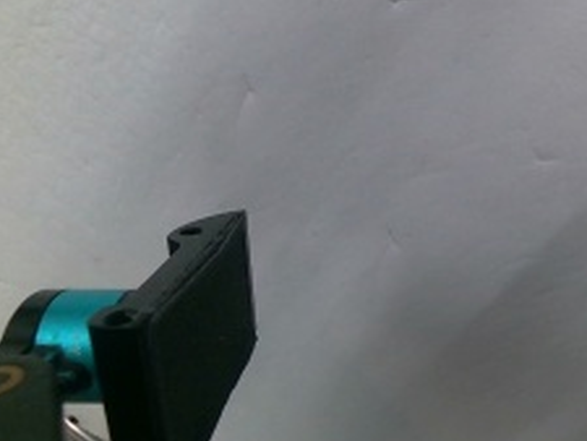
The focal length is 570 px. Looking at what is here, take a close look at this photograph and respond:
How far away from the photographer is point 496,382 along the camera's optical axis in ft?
0.43

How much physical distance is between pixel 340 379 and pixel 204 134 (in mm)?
69

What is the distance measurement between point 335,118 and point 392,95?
0.045 feet

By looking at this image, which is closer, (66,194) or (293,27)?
(293,27)

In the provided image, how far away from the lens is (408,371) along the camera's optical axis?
13.8 centimetres

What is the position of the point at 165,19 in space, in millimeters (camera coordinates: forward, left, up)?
(131, 27, 44)

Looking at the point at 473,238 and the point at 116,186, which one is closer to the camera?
the point at 473,238

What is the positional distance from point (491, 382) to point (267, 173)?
74mm

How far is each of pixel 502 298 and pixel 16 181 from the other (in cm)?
12.3

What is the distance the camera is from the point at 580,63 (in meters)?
0.11

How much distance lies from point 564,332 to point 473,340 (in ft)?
0.07

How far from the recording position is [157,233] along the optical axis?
0.15 metres

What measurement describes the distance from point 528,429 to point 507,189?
2.45 inches

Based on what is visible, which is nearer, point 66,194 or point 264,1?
point 264,1

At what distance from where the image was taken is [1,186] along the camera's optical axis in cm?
15.7

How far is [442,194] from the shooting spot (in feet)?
0.40

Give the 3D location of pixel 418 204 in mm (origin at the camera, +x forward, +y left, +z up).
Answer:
(125, -28, 4)

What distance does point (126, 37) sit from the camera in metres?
0.14

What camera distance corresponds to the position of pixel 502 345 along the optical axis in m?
0.13

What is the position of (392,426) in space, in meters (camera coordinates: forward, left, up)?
(0.144, -0.026, -0.053)

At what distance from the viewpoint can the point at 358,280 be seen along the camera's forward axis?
0.14 m
